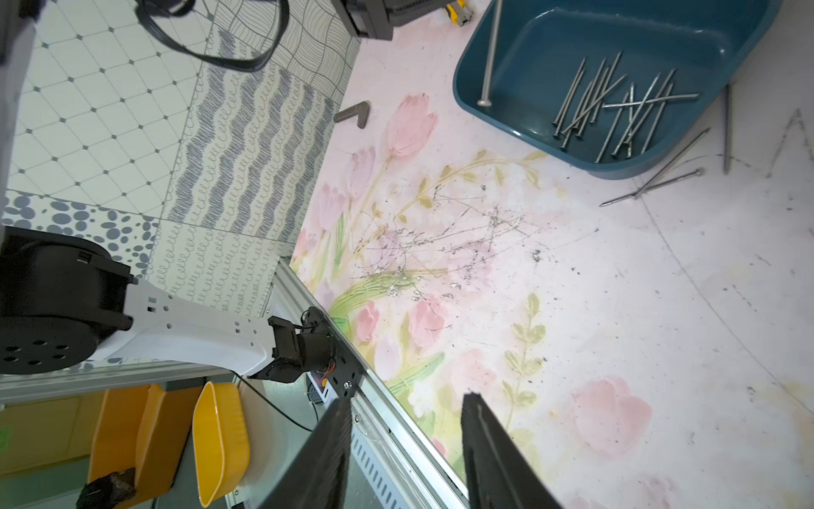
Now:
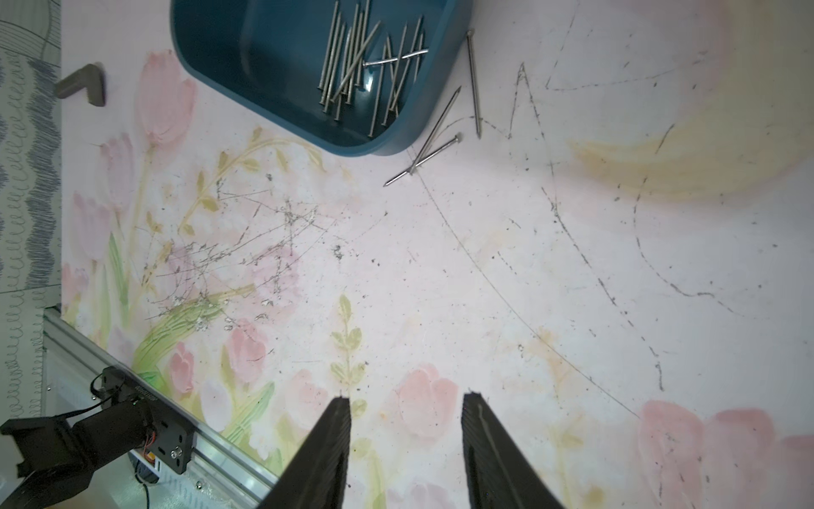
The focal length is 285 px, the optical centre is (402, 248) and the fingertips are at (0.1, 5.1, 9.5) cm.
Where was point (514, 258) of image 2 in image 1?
[756, 294]
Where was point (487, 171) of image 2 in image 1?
[731, 205]
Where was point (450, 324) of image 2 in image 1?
[655, 345]
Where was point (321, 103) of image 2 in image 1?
[553, 134]
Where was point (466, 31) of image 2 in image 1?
[728, 81]
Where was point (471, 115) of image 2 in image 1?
[719, 153]
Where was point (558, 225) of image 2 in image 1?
out of view
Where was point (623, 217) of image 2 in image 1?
out of view
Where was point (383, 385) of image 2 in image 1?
[560, 385]
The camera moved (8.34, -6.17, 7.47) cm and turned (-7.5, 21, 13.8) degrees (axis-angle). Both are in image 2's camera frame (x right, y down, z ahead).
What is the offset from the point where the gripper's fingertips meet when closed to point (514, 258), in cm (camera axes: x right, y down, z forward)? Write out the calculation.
In image 1: (756, 294)
Lens distortion: small
With the camera's turn undone = (756, 294) rotated by (7.5, -21, -13.8) degrees = (566, 197)
Parallax in y = 197 - 258 = -61 px
Pixels from centre = 197 - 248 = -51 px
Depth = (focal length · move down - pixels from centre · move ahead) / parallax = (285 · (-6.17) - (-51) · 7.47) / (-61) = (-1758.45 - (-380.97)) / (-61) = -1377.48 / (-61) = 22.6 cm
Right of the camera = (x - centre x) · depth / focal length = (514 - 402) · 22.6 / 285 = 8.9 cm
Down from the camera = (y - centre y) · depth / focal length = (258 - 248) · 22.6 / 285 = 0.8 cm
Offset = (right, down, depth) - fingertips = (8.9, 0.8, 22.6) - (0.1, 5.1, 9.5) = (8.8, -4.3, 13.1) cm
Between the fingers? no
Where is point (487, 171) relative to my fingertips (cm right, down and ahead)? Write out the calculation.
In image 1: (731, 205)
Lens distortion: small
With the camera's turn undone = (731, 205) rotated by (7.5, -21, -13.8) degrees = (544, 132)
Parallax in x = 544 - 487 = 57 px
Pixels from centre = 544 - 402 = 142 px
Depth = (focal length · move right - pixels from centre · move ahead) / parallax = (285 · 8.34 - 142 · 7.47) / 57 = (2376.9 - 1060.74) / 57 = 1316.16 / 57 = 23.1 cm
Right of the camera ≈ 6.9 cm
Down from the camera ≈ -5.8 cm
Offset = (right, down, depth) - fingertips = (6.9, -5.8, 23.1) - (0.1, 5.1, 9.5) = (6.8, -10.9, 13.6) cm
Between the fingers? no
